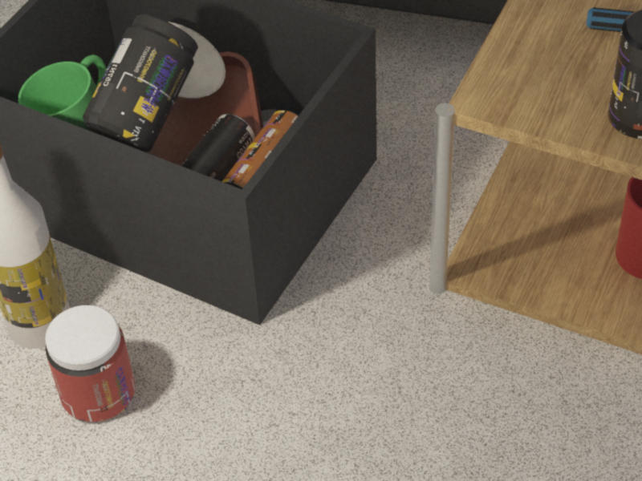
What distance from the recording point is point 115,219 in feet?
5.43

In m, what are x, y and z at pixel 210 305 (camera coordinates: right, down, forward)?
(-0.131, 0.077, 1.686)

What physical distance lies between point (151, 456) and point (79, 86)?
47.5 centimetres

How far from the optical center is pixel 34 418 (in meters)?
1.59

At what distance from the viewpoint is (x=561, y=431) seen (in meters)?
1.55

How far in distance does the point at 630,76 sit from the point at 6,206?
65.1cm

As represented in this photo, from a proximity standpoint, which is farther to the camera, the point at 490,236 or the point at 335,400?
the point at 490,236

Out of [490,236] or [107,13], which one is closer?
[490,236]

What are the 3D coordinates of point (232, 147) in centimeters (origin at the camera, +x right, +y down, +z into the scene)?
(-10.3, -10.9, 166.1)

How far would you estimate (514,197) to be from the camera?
5.763 ft

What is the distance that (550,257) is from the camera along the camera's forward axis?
1692mm

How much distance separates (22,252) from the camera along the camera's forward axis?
60.20 inches

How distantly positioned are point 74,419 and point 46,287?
0.15 m

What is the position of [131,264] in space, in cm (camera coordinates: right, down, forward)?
(-22.8, 2.8, 171.2)

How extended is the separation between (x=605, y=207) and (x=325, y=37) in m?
0.40

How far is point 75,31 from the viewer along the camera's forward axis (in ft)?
5.97

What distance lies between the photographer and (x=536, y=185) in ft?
5.80

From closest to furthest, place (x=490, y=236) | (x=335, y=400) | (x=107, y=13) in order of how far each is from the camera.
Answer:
(x=335, y=400)
(x=490, y=236)
(x=107, y=13)

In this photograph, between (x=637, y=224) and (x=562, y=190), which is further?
(x=562, y=190)

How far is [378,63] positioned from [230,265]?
47.4 centimetres

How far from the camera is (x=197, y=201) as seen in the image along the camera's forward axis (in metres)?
1.55

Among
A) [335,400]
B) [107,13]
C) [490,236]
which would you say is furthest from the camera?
[107,13]

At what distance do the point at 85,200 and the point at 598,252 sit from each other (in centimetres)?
60.8
